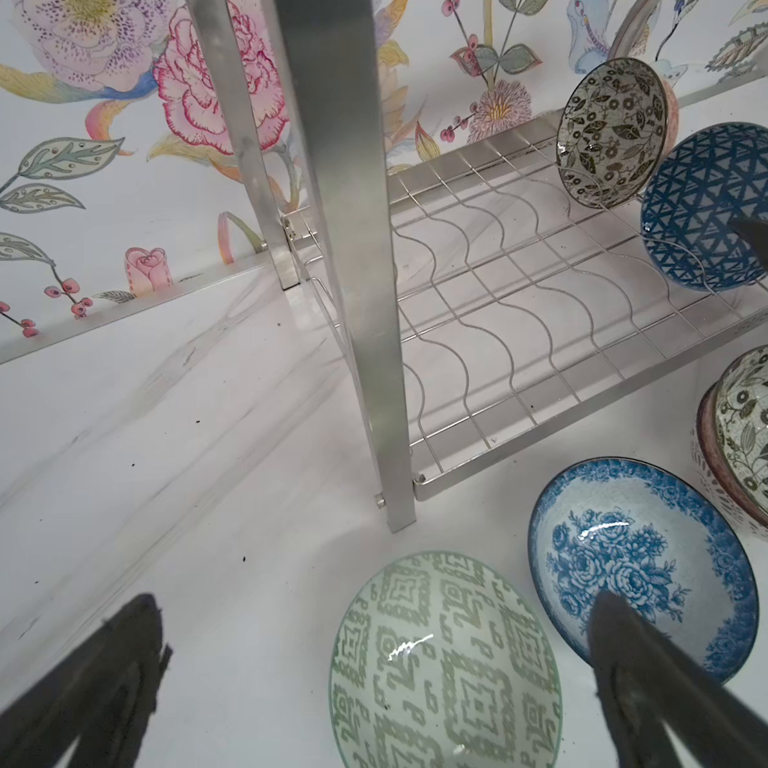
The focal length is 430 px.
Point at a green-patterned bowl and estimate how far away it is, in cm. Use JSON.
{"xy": [447, 665], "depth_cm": 27.2}
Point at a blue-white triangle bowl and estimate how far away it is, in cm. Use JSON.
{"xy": [714, 196], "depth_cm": 34.7}
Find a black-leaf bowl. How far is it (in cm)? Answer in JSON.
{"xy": [609, 130], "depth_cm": 44.2}
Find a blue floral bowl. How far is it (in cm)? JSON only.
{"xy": [634, 552], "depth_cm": 29.0}
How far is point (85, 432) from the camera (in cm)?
39.4
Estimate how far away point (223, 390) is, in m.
0.40
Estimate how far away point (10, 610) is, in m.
0.32
